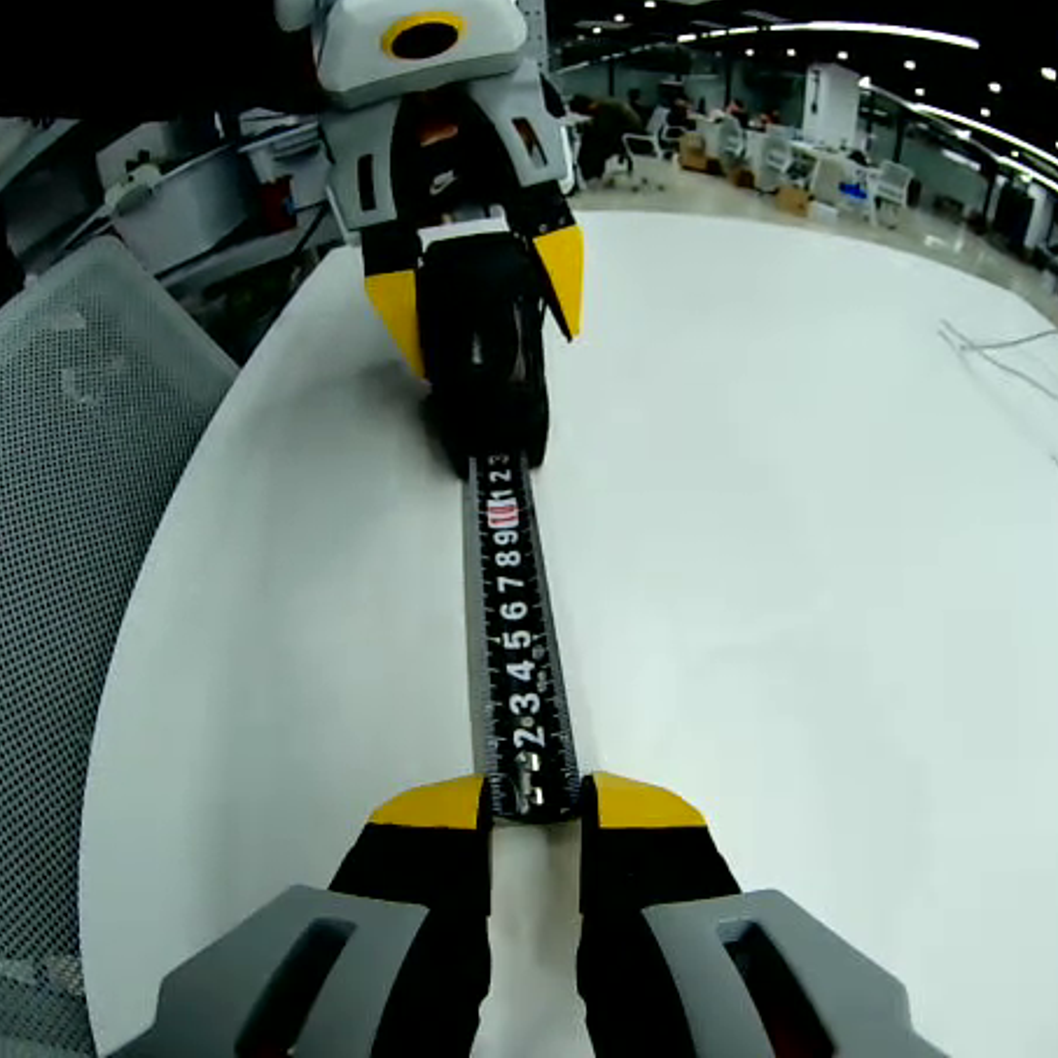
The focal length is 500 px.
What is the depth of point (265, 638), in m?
0.154
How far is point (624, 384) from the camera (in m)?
0.228
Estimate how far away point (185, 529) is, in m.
0.189
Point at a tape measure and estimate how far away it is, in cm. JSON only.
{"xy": [529, 764], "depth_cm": 11.6}
